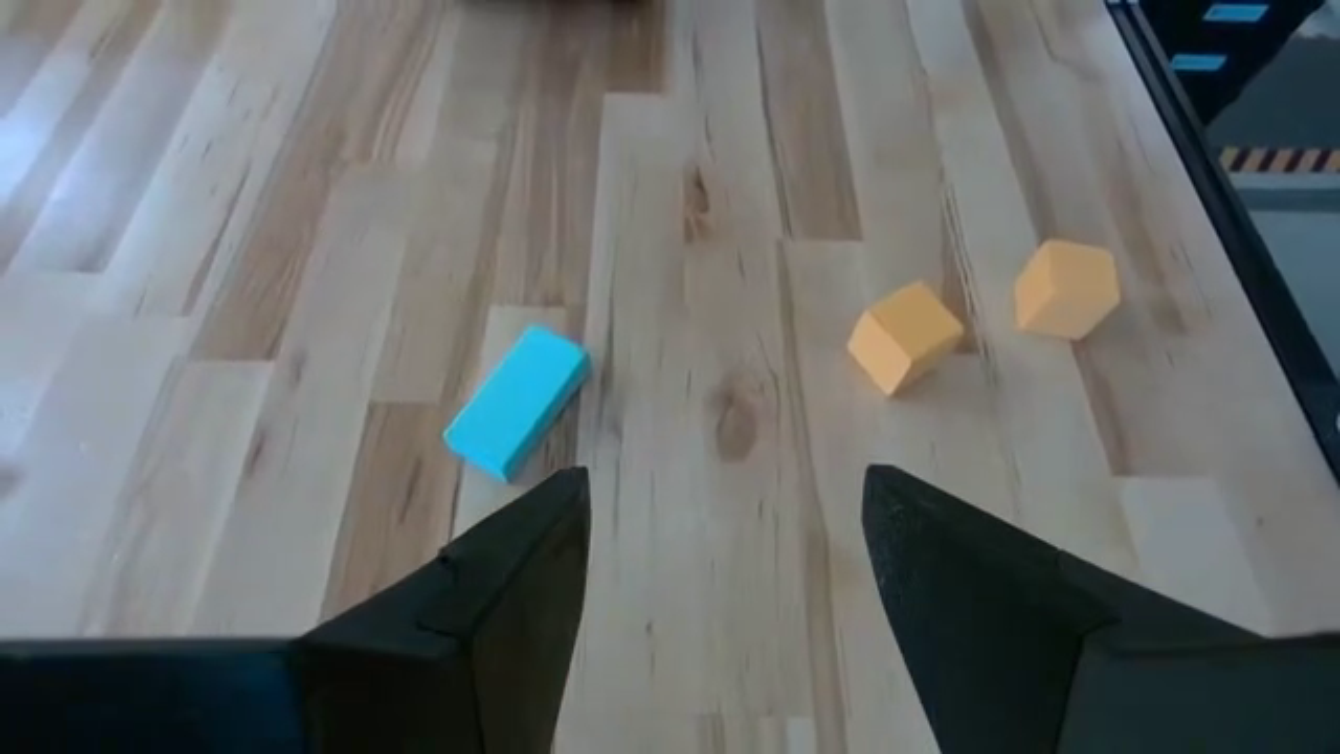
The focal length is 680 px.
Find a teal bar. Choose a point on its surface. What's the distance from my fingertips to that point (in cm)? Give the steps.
Where the fingertips would meet: at (737, 502), depth ~ 11.0 cm
Teal bar: at (516, 398), depth ~ 26.7 cm
Forward = object depth - fingertip depth = 26.7 - 11.0 = 15.7 cm
Right of the fingertips ~ -7.2 cm
Down from the fingertips ~ -1.3 cm
Distance = sqrt(forward**2 + right**2 + down**2) = sqrt(15.7**2 + (-7.2)**2 + (-1.3)**2) = 17.3 cm
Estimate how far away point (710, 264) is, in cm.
31.9
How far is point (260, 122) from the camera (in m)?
0.352
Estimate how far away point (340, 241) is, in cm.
31.7
